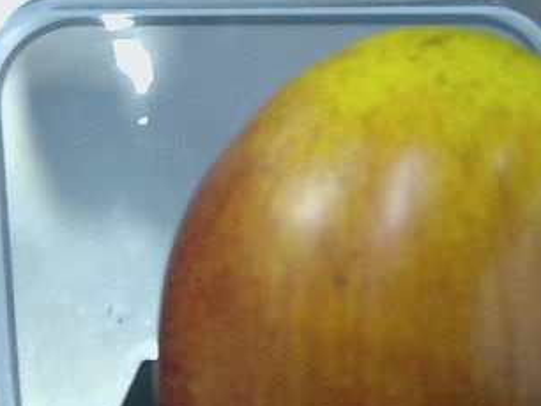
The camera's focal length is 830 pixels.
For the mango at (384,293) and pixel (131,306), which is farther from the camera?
pixel (131,306)
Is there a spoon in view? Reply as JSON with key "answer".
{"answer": "no"}
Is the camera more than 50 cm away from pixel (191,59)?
Nope
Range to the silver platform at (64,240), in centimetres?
24.6
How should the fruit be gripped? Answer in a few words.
Gently, to avoid bruising it
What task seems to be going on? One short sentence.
The gripper seems to be picking up or placing a red and yellow fruit.
